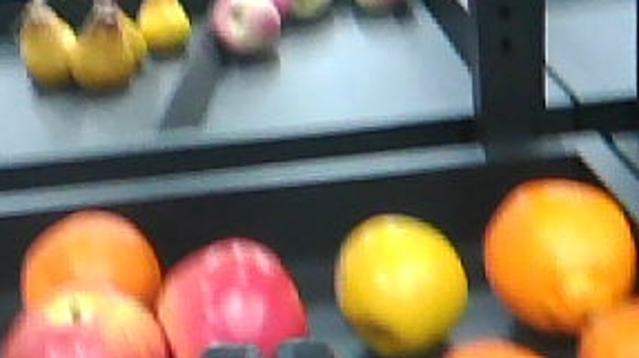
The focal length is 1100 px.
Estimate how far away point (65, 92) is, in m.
1.304
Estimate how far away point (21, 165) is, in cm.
92.1
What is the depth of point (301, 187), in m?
0.829
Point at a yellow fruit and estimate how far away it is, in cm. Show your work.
Position in the image: (399, 279)
Opposite edges: (360, 224), (441, 344)
Span in the image = √((441 − 360)² + (344 − 224)²) = 145 px
Actual span ≈ 9.1 cm
Distance = focal length × actual span / span in the image = 1100 × 9.1 / 145 = 69.0 cm
